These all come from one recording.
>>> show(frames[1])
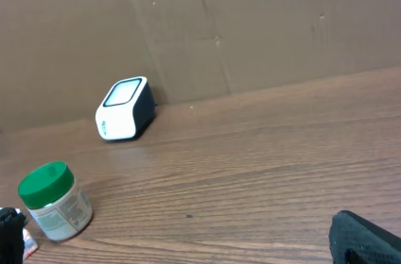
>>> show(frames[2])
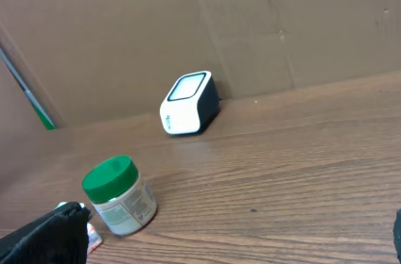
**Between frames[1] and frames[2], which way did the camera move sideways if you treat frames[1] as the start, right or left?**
left

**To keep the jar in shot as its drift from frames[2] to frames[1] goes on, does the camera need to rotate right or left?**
left

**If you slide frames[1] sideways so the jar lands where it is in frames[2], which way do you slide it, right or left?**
right

